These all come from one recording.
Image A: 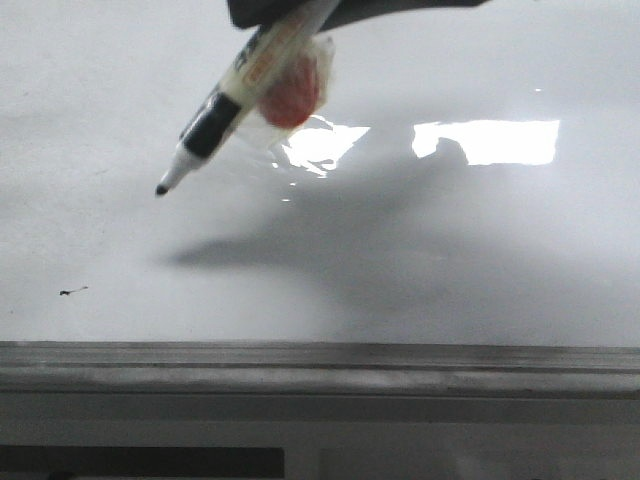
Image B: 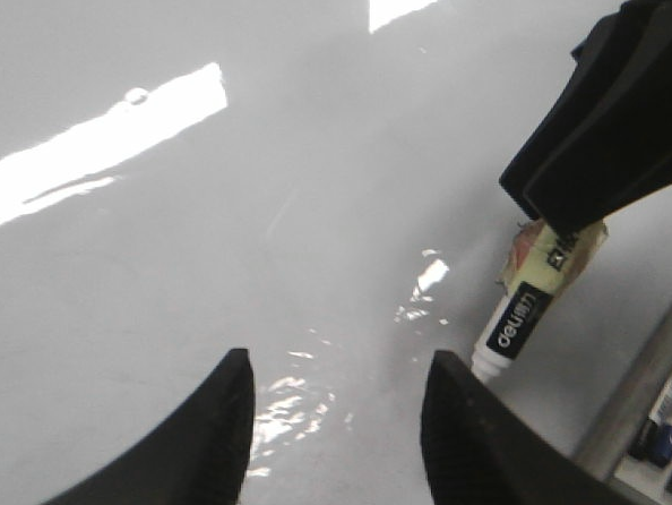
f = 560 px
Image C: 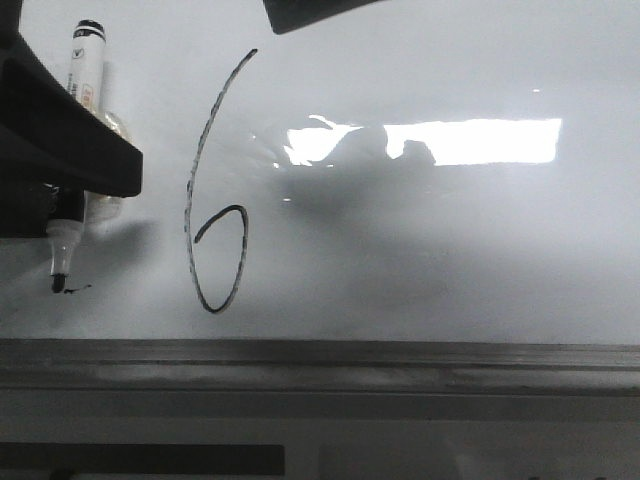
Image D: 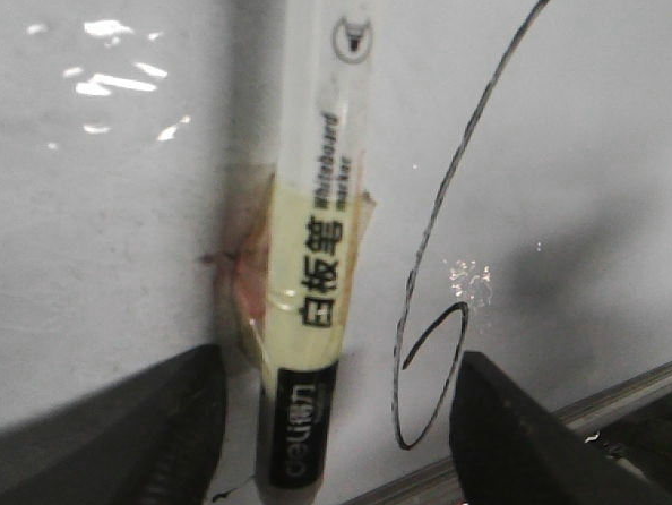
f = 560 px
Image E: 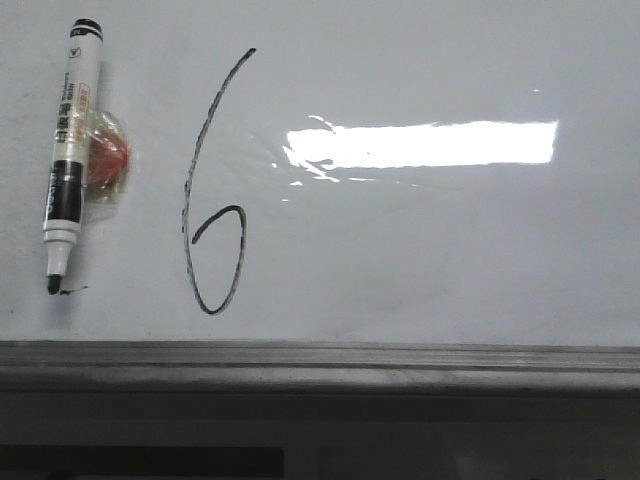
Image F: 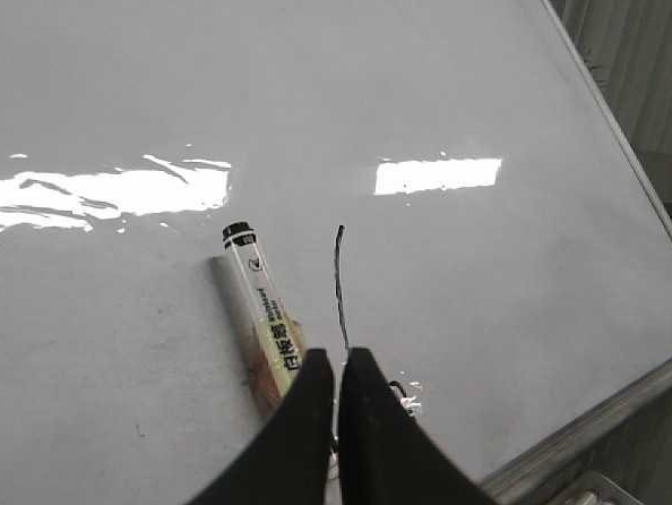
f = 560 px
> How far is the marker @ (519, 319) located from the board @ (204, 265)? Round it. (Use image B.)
They're about 12 centimetres apart.
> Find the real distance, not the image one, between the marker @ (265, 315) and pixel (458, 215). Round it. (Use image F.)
19 centimetres or so.
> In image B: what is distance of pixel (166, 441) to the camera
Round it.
Around 8 centimetres.
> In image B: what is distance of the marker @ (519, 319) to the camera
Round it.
It's about 19 centimetres away.
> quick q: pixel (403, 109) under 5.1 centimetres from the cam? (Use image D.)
No
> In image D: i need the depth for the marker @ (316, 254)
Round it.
Around 8 centimetres.
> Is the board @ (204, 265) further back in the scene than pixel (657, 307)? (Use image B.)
No
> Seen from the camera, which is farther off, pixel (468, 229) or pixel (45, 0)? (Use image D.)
I think pixel (468, 229).
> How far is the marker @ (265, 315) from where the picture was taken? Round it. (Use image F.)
It's about 25 centimetres away.
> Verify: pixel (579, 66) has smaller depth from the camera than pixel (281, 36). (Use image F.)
No
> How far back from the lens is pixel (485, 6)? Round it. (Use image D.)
About 12 centimetres.
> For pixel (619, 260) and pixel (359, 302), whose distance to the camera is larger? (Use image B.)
Pixel (619, 260) is further.
